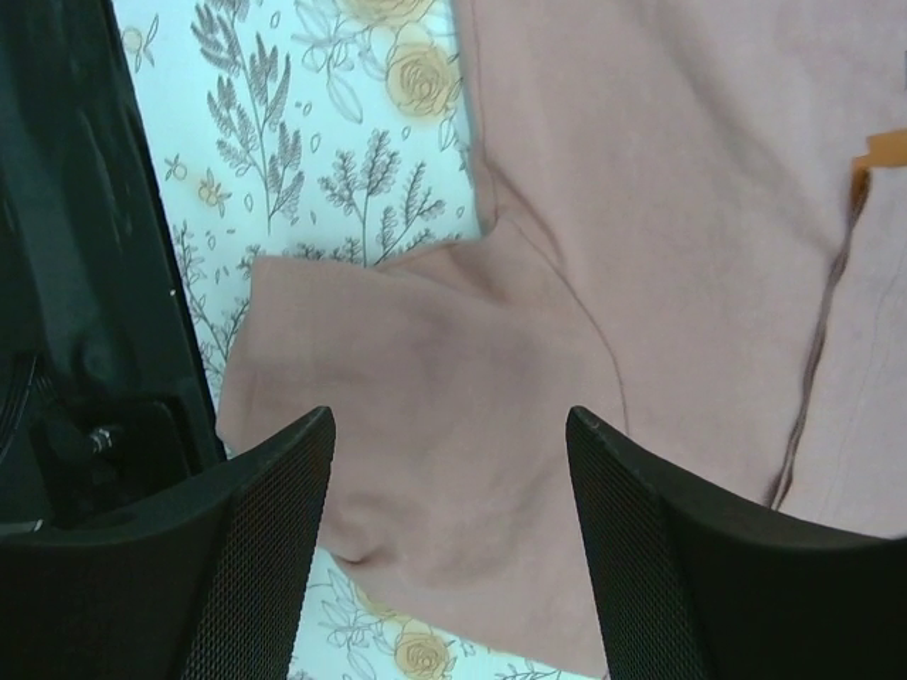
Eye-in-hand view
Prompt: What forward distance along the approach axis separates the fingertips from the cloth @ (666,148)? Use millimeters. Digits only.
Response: 114

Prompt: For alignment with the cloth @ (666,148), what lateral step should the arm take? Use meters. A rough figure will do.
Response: 0.08 right

